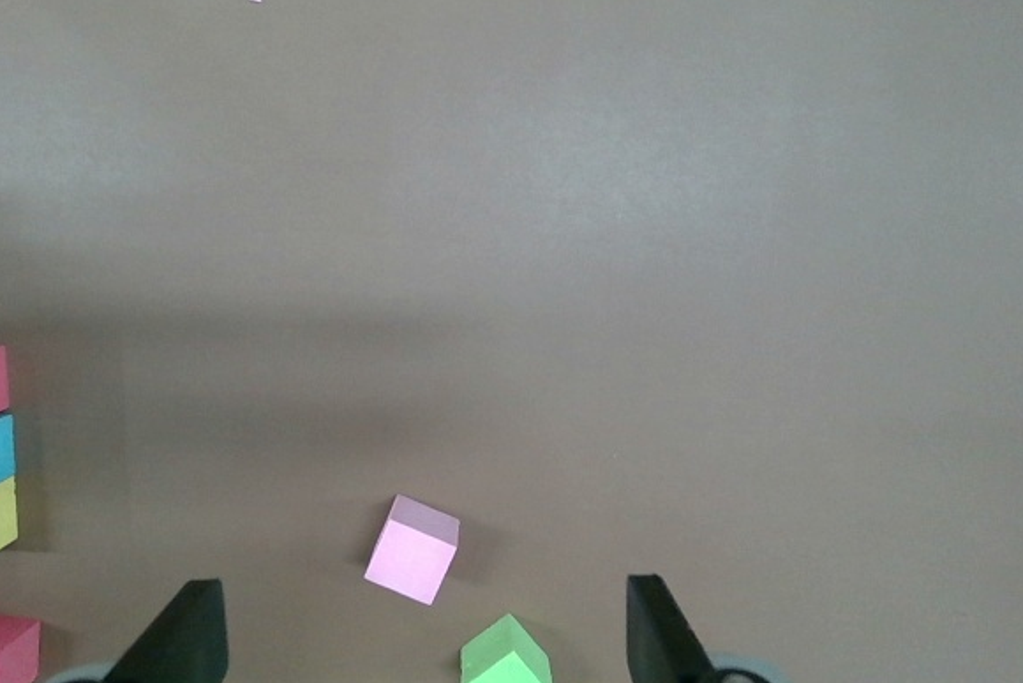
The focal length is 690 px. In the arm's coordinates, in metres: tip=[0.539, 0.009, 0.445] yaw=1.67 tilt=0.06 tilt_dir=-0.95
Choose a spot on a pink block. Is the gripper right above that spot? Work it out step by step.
Pink block: pixel (417, 546)
Spot straight below the gripper: (481, 330)
Gap right in the image ≈ -0.056 m
Gap up in the image ≈ -0.177 m
Image right, in the arm's axes = (cos(yaw), sin(yaw)) = (cos(1.67), sin(1.67)) = (-0.099, 0.995)
Image up, in the arm's axes = (-sin(yaw), cos(yaw)) = (-0.995, -0.099)
Move = gap right · image right + gap up · image up = -0.056 · (-0.099, 0.995) + (-0.177) · (-0.995, -0.099) = (0.182, -0.038) m
New position = tip + move = (0.539, 0.009) + (0.182, -0.038) = (0.721, -0.029) m
Length of the move = √(0.182² + (-0.038)²) = 0.186 m
Lined up (within 0.02 m)? 0.186 ≥ 0.02, so no
